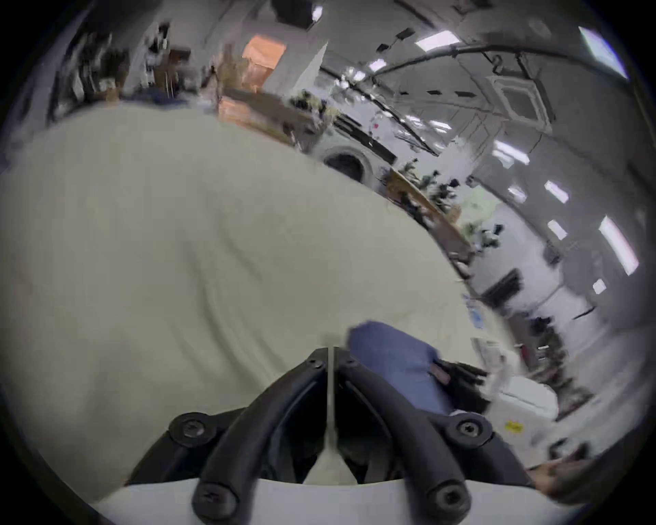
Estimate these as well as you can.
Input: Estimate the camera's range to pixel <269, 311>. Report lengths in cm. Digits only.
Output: 19.3
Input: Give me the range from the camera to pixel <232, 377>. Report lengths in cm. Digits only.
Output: 12.9
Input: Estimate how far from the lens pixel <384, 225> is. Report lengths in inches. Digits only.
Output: 26.0
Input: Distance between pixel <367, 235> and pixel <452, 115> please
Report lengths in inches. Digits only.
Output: 334.2
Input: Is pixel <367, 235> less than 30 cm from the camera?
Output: nope
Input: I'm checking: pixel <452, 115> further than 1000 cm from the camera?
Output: nope
